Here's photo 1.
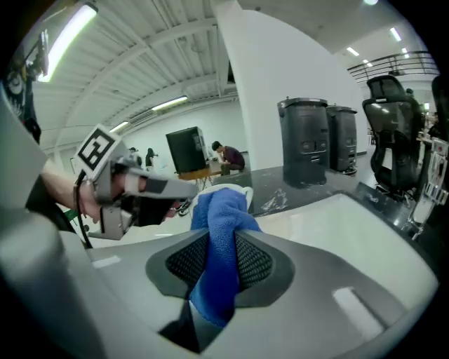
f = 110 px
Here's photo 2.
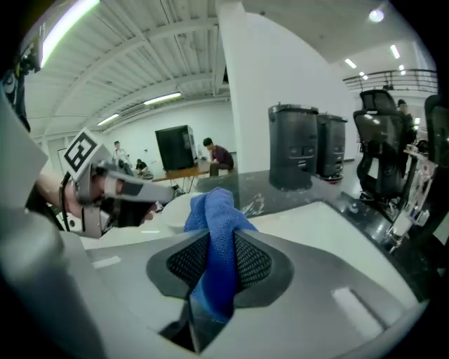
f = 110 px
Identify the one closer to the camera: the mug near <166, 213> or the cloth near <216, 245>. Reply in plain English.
Should be the cloth.
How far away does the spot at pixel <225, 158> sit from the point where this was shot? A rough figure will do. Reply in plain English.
I'd estimate 2.23 m.
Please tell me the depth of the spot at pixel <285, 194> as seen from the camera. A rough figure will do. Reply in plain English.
0.29 m from the camera.
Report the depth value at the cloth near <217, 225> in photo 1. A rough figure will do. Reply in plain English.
Looks like 0.09 m.
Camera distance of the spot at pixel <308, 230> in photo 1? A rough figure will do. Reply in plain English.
The spot at pixel <308, 230> in photo 1 sits about 0.16 m away.
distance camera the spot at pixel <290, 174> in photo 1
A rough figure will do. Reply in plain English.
It's about 0.36 m away.
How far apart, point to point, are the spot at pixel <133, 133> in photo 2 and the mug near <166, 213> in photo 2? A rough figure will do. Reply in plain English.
That's roughly 5.02 m.
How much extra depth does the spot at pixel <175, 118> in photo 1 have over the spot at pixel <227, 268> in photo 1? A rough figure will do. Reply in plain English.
The spot at pixel <175, 118> in photo 1 is farther by 3.39 m.
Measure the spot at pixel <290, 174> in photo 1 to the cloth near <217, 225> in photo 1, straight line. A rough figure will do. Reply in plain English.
Roughly 0.38 m in a straight line.
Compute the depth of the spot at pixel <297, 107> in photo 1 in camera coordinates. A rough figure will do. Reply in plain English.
Depth: 0.79 m.
